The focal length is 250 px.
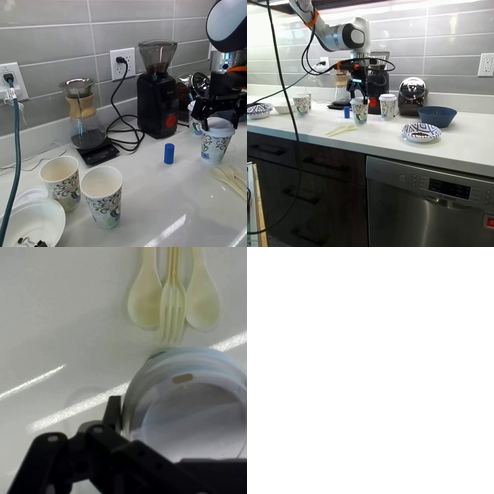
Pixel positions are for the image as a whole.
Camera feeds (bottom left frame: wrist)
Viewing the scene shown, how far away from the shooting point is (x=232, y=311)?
24.2 centimetres

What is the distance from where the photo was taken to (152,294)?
0.772 feet

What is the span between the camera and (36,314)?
0.256 meters

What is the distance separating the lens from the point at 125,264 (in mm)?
238

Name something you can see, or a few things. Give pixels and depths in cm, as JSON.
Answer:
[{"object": "round white lid", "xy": [193, 415], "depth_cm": 14.2}]

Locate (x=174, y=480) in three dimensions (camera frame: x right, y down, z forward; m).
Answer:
(0.016, 0.033, 0.075)

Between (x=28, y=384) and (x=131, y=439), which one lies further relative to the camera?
(x=28, y=384)

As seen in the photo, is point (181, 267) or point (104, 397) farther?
point (104, 397)

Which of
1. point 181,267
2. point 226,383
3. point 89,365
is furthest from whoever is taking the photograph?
point 89,365

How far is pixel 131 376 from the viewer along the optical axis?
0.266 metres

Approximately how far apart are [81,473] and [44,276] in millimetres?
196

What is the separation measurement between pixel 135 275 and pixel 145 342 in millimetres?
66

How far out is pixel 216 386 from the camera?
0.134m

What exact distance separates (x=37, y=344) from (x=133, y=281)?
4.53 inches

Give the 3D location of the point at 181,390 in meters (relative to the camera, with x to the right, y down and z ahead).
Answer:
(0.032, 0.011, 0.137)

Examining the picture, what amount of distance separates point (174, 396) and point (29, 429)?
20.6cm

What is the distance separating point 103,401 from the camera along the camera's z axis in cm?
27.5

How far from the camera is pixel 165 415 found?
14.3 cm
